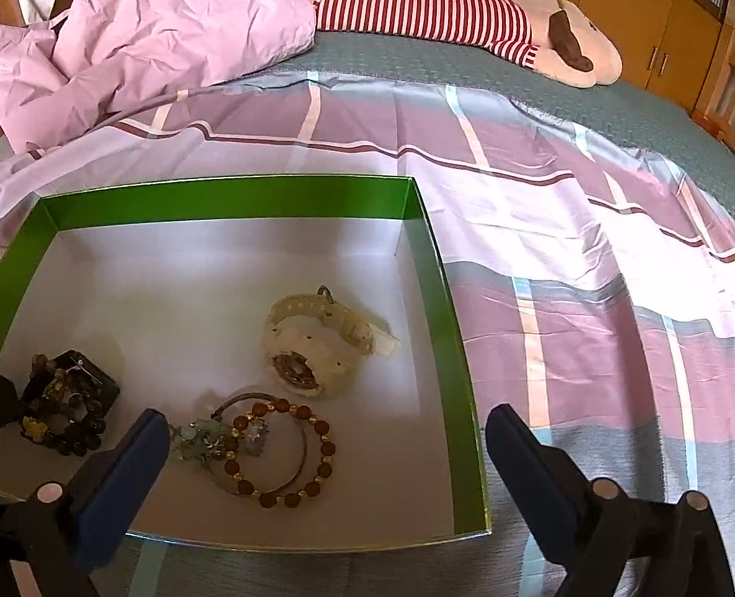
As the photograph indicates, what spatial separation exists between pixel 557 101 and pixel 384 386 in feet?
2.217

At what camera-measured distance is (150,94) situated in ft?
1.313

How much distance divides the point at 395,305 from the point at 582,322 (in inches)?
5.99

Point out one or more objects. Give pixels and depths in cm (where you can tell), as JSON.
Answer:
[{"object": "green box", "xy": [224, 203], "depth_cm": 23.1}, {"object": "cream watch", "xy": [313, 342], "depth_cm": 19.0}, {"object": "amber bead bracelet", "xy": [282, 460]}, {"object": "striped plush toy", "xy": [460, 17], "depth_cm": 69.3}]

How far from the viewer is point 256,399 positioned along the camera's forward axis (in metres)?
0.208

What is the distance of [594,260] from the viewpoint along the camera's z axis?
30.0 cm

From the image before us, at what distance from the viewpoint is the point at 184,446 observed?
0.171m

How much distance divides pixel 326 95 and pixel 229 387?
40.4 centimetres

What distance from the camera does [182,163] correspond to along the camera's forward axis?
0.343 metres

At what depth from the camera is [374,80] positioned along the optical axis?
1.569ft

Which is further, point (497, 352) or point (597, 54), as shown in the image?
point (597, 54)

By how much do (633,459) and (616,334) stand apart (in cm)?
9.9

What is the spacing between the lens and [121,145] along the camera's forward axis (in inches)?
13.93

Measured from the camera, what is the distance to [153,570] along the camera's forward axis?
138mm

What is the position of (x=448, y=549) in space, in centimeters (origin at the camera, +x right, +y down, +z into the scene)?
(4.6, 13.1, 16.7)

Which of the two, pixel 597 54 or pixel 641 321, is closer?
pixel 641 321

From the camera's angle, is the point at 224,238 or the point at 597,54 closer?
the point at 224,238

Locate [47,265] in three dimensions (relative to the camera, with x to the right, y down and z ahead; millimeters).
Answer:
(-236, -26, 210)
